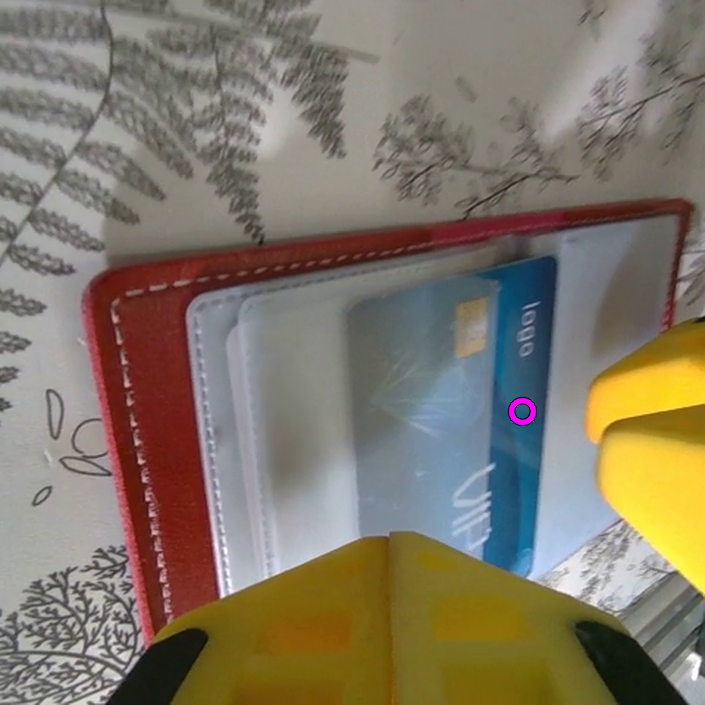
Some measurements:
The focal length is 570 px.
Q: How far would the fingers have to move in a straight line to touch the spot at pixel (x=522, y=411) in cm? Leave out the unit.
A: 5.7
